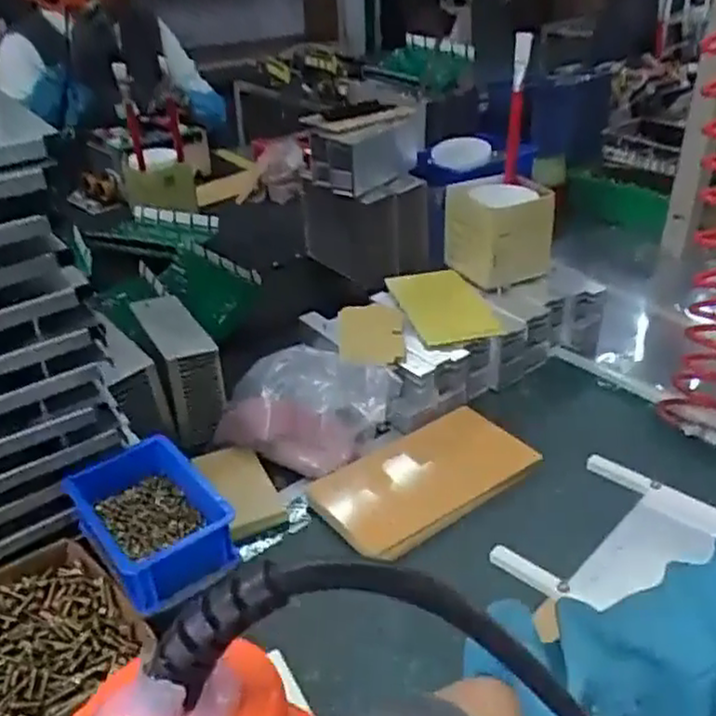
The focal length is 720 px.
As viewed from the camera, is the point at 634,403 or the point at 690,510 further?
the point at 634,403

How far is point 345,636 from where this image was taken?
0.60 meters

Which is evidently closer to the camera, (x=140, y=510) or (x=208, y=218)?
(x=140, y=510)

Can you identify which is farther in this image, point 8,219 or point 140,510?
point 140,510

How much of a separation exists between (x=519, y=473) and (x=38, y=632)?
472mm

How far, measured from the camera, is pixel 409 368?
2.672 ft

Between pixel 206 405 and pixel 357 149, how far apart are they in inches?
18.28

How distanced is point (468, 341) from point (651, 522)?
304 mm

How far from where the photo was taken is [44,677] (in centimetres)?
55.9

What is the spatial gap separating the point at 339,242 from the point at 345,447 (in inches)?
20.00

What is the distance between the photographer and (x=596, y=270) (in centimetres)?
127.9

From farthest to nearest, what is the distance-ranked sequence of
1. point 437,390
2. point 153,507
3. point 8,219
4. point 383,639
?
point 437,390 → point 153,507 → point 383,639 → point 8,219

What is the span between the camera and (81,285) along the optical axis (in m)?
0.58

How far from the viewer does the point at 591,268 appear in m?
1.28

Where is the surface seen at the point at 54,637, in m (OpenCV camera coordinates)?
(-0.246, 0.227, 0.584)

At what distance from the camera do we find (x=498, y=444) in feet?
2.57

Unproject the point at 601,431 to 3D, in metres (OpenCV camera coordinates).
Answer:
(0.273, 0.083, 0.810)

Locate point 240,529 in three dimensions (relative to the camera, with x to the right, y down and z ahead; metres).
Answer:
(-0.118, 0.172, 0.722)

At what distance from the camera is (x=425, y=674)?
1.859 feet

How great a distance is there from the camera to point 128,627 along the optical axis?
1.939ft

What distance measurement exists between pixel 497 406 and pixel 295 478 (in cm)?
25.3

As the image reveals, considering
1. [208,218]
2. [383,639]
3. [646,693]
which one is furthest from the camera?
[208,218]

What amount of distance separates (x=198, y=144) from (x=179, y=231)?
0.39 m
